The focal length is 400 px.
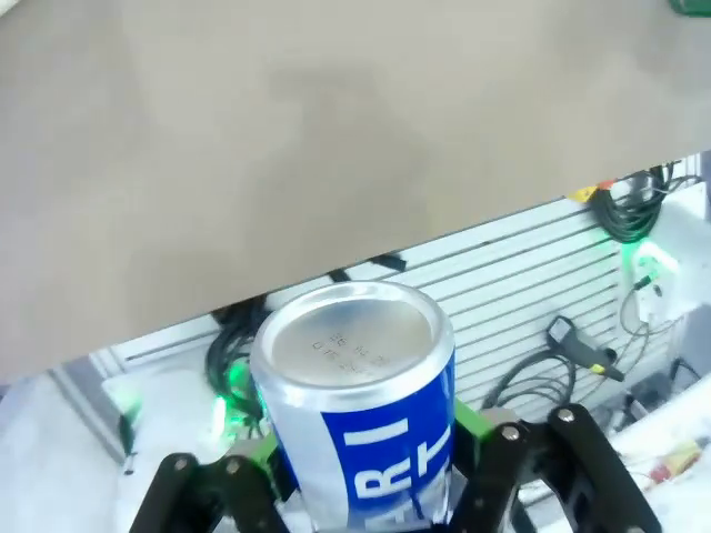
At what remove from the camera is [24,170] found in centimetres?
24.6

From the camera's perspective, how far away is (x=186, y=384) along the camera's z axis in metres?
0.483

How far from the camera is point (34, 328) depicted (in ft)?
0.969

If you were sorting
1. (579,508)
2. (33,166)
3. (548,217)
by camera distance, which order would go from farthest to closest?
(548,217) > (33,166) > (579,508)

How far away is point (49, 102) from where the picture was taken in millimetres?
232

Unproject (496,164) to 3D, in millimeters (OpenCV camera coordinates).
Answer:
(132, -99, 337)

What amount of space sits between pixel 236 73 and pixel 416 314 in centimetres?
24.4

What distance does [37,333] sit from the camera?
0.298 metres

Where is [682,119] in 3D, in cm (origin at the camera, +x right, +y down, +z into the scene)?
(43.7, -20.4, 36.7)

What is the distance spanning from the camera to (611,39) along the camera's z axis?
12.12 inches

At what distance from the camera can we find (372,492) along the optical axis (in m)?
0.102

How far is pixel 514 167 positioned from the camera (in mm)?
343

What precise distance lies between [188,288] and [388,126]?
0.211 meters

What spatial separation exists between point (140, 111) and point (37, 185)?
110 millimetres

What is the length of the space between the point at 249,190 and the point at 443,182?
16.3 cm

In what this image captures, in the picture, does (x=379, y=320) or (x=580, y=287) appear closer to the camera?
(x=379, y=320)

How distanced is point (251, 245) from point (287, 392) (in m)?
0.240

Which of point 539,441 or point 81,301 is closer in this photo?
point 539,441

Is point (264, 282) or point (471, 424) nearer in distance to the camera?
point (471, 424)

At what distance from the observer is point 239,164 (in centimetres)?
29.2

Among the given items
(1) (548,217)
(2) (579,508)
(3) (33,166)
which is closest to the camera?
(2) (579,508)

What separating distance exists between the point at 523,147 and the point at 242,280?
0.279 meters

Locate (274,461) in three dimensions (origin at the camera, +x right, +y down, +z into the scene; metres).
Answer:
(-0.023, 0.057, 0.113)
